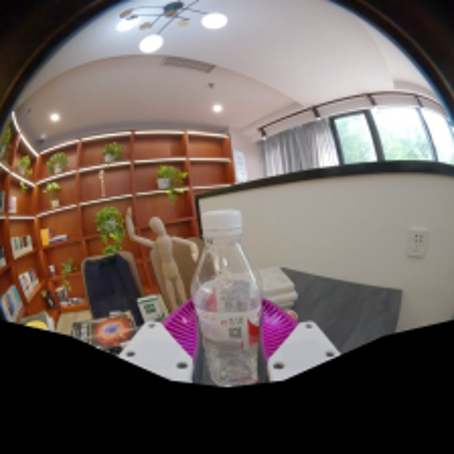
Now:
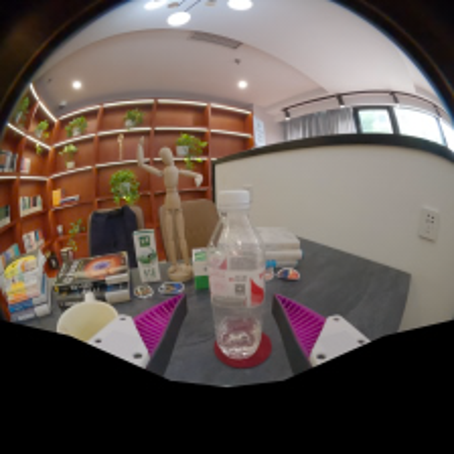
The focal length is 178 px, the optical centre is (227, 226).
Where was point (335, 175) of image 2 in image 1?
[322, 209]
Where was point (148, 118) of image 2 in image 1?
[127, 151]
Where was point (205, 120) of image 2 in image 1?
[183, 148]
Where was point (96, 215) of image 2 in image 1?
[88, 264]
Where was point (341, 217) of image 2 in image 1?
[330, 249]
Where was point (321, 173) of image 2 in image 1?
[307, 207]
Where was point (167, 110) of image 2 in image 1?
[144, 141]
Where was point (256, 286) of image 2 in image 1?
moved
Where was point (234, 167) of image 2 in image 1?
[218, 202]
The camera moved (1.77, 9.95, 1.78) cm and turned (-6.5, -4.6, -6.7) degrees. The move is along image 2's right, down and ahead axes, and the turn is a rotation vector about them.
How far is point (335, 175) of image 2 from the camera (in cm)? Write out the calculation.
In image 1: (322, 209)
Lens distortion: too large to triangulate
Depth by eye ≈ 53.9 cm
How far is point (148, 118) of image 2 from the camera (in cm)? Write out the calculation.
In image 1: (127, 151)
Lens distortion: too large to triangulate
Depth by eye ≈ 194.7 cm
